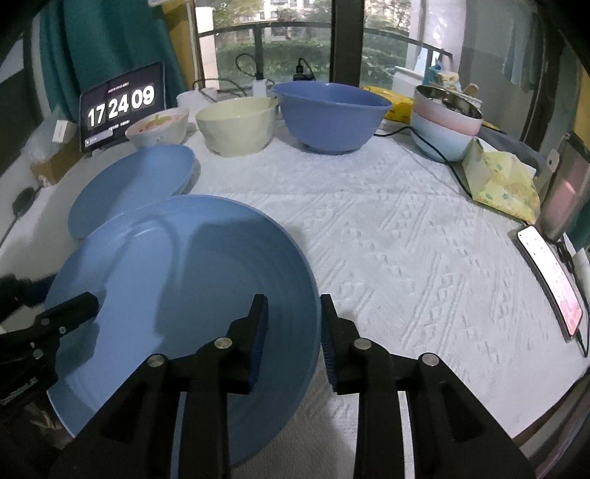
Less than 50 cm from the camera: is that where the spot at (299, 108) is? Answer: Yes.
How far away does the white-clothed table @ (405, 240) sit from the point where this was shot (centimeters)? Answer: 18.8 cm.
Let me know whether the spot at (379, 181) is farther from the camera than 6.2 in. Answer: Yes.
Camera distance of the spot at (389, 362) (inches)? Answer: 2.5 in.
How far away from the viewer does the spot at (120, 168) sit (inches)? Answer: 10.4 in.
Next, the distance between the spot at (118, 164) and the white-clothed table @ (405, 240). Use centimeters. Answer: 39.9 cm.
